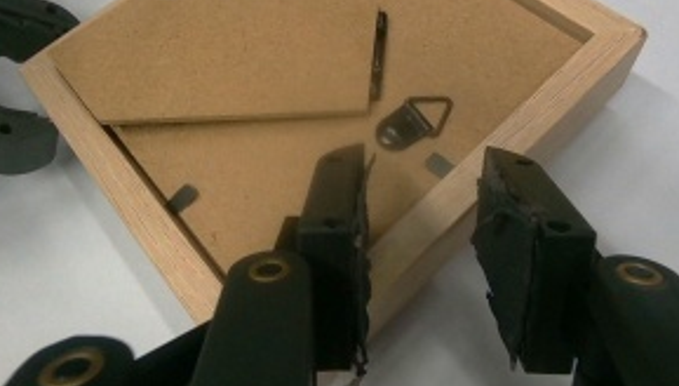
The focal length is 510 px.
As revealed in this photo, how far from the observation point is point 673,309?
5.9cm

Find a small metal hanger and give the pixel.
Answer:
(414, 121)

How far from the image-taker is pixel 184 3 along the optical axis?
0.470 ft

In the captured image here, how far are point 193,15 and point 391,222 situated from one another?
81mm

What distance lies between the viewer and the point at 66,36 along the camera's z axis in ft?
0.486

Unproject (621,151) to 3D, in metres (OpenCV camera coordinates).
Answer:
(0.078, -0.011, 0.135)

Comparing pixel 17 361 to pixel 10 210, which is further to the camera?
pixel 10 210

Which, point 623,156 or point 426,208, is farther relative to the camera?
point 623,156

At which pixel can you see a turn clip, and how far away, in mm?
(381,52), 130 mm

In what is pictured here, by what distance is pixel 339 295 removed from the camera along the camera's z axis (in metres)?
0.074

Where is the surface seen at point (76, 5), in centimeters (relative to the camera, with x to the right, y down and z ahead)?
(-10.4, -7.4, 20.5)

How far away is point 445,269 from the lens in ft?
0.432

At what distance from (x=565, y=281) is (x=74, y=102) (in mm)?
130

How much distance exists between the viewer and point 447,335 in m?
0.125

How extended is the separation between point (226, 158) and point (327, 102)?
28 millimetres

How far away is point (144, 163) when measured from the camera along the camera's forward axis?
13.2cm

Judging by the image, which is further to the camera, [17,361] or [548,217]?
[17,361]

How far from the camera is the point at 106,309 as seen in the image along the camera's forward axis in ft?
0.481

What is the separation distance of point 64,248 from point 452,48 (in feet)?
0.414
